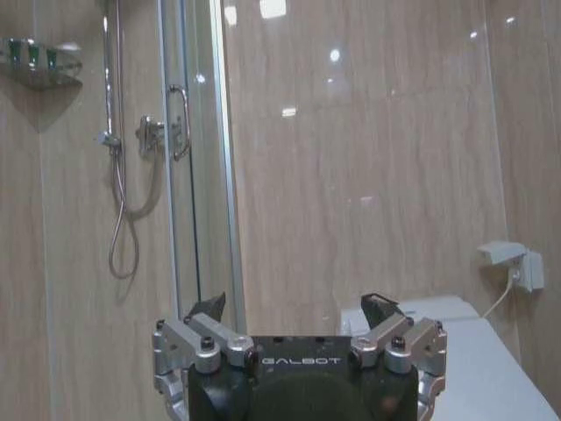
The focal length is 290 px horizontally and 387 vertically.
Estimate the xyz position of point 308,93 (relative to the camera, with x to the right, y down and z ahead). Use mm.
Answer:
(93, -333, 1021)

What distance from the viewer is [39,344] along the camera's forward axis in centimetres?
102.1

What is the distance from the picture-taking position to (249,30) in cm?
105.3

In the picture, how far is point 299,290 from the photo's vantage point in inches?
39.69

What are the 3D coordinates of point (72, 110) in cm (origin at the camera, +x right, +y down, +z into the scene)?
(-80.3, -30.1, 107.2)

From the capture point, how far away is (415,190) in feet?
3.230

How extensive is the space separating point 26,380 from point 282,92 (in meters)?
1.167

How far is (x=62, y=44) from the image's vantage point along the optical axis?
108.4cm

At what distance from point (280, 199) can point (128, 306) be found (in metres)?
0.627

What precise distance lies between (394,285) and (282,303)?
0.395 m

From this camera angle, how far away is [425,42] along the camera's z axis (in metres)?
0.988

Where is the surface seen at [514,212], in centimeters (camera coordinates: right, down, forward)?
(78.8, -0.8, 94.5)

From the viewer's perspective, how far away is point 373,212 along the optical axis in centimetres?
99.5

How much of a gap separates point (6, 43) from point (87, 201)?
0.457 meters

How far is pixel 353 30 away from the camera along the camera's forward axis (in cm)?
101.5

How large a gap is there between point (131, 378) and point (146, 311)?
18.5 cm

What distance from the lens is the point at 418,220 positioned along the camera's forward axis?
983 millimetres

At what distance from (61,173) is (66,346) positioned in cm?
48.4
